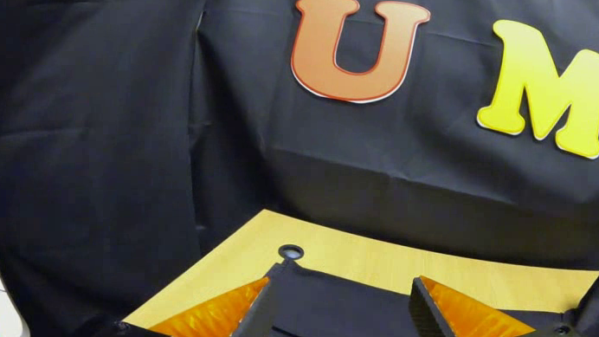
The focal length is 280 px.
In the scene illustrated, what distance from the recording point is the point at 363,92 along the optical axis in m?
0.578

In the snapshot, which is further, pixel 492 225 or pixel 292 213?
pixel 292 213

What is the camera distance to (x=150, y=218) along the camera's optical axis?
2.299 feet

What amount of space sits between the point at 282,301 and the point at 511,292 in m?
0.475

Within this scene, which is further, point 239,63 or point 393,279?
point 239,63

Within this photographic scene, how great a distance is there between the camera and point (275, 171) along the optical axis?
0.702 m

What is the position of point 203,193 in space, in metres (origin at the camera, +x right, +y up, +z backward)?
(-0.296, -0.084, -0.813)

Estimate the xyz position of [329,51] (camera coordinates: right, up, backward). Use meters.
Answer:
(0.059, 0.310, -0.593)

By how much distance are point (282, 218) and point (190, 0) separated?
73.8 cm

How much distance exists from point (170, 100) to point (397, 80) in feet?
1.882

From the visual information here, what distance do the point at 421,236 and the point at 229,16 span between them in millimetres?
820

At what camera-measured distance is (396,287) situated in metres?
0.452

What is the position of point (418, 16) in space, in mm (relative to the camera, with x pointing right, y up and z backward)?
(245, 391, -489)

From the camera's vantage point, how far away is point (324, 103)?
620mm

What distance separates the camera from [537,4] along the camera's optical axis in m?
0.335

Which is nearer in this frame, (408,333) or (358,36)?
(408,333)

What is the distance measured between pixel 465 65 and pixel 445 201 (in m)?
0.341

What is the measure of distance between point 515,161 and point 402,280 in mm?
370

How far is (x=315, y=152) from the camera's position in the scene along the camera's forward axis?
2.115 ft

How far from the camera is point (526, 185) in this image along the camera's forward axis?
451 millimetres

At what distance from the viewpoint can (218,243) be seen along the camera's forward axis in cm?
86.5
